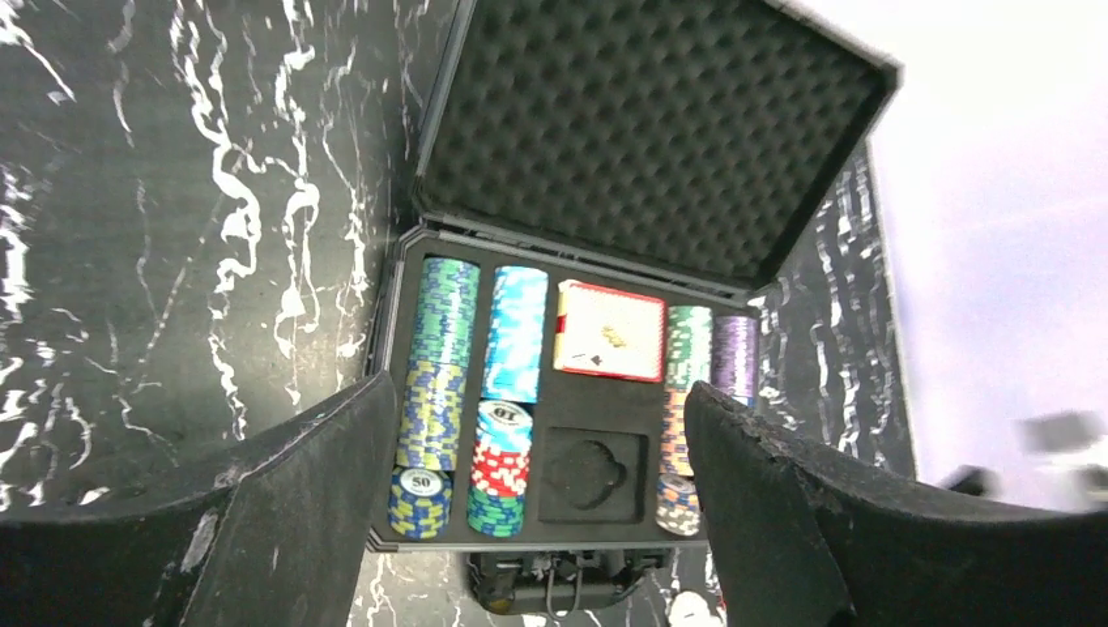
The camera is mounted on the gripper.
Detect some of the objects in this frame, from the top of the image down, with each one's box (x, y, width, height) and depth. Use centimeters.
1. black poker chip case: [368, 0, 530, 551]; 42.9 cm
2. poker chip: [409, 257, 71, 110]; 36.3 cm
3. poker chip: [482, 266, 65, 138]; 38.0 cm
4. poker chip: [665, 306, 47, 83]; 45.4 cm
5. poker chip: [711, 316, 47, 90]; 47.7 cm
6. poker chip: [396, 361, 69, 109]; 35.2 cm
7. poker chip: [660, 388, 34, 89]; 43.9 cm
8. poker chip: [468, 400, 65, 138]; 36.9 cm
9. poker chip: [388, 468, 64, 71]; 34.9 cm
10. poker chip: [656, 473, 44, 64]; 43.4 cm

